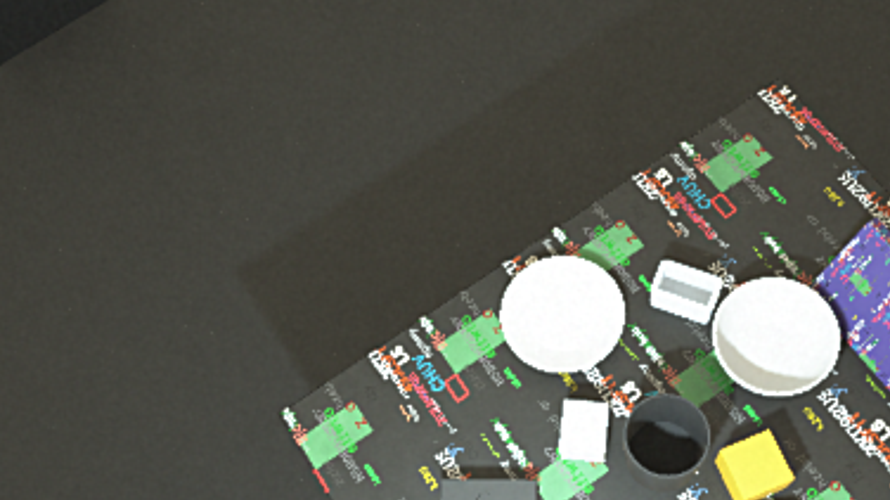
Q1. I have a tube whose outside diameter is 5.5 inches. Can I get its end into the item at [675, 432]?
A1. no

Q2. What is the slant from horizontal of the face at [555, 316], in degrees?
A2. 0

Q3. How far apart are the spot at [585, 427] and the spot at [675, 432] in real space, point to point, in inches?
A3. 4.4

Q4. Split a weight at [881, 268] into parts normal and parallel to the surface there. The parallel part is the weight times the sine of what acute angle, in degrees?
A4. 63

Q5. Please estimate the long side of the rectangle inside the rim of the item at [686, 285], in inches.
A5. 2.5

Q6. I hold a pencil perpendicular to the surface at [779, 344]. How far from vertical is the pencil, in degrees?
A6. 0

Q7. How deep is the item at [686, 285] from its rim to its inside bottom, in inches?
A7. 1.4

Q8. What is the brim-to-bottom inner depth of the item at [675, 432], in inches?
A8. 3.9

